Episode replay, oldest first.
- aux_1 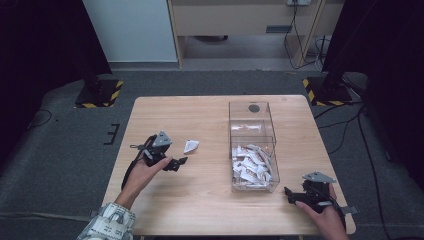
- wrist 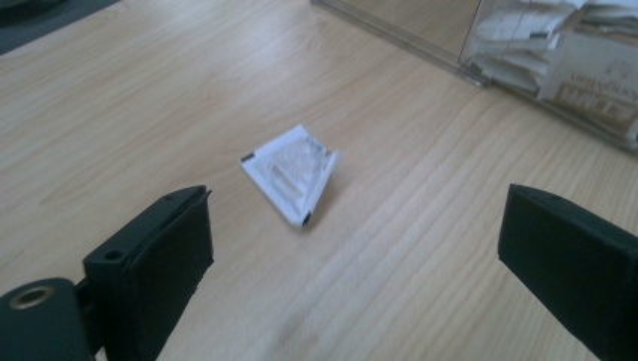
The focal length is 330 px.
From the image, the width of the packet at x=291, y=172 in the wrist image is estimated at 5.1 cm.
